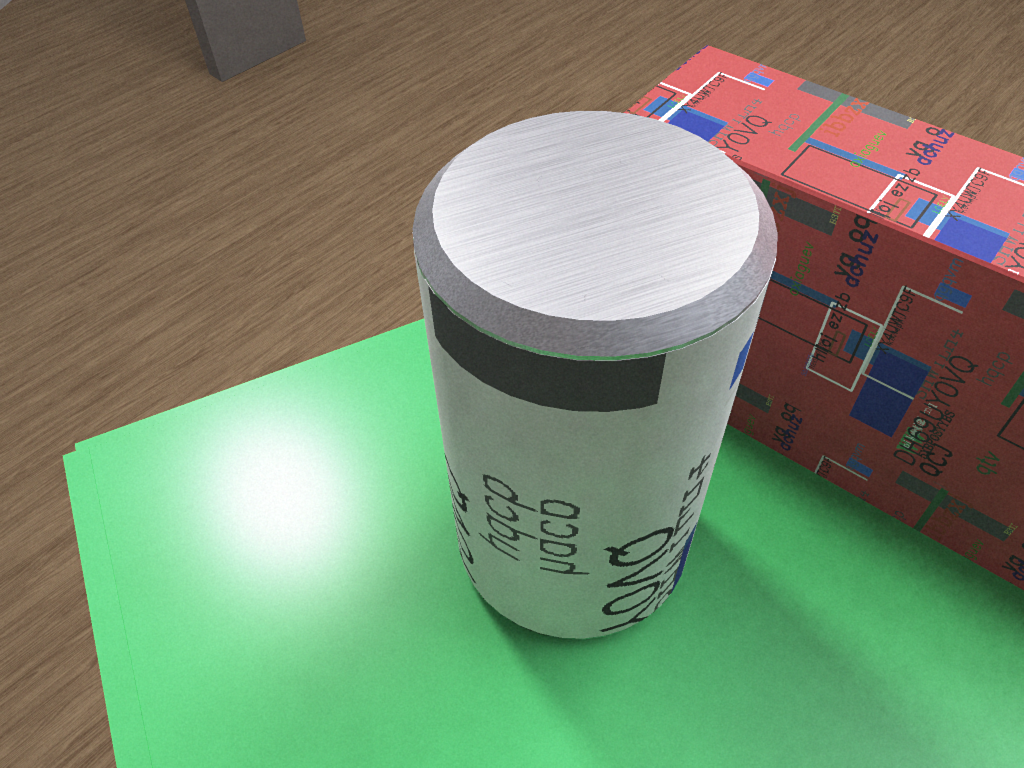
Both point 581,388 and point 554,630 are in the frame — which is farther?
point 554,630

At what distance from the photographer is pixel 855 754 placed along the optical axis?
20.5 cm

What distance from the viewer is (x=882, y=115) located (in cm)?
21.2

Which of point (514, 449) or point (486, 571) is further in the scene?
point (486, 571)

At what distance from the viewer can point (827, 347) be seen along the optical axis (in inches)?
8.67

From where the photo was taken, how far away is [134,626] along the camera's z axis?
230 mm

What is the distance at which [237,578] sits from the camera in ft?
0.782

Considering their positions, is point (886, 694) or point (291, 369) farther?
point (291, 369)

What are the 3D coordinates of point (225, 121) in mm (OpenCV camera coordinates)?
(-897, -822, 2617)

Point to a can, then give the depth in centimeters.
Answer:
(586, 354), 13.2 centimeters

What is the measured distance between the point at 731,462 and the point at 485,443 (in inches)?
4.78

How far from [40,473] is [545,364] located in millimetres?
1959

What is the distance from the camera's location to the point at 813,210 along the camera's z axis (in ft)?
0.644

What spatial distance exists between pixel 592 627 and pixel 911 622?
0.288 ft

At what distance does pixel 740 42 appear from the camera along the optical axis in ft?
9.328

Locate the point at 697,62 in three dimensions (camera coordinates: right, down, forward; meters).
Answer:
(0.051, -0.088, 0.230)

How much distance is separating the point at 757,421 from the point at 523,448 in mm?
124

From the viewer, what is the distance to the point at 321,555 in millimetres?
242
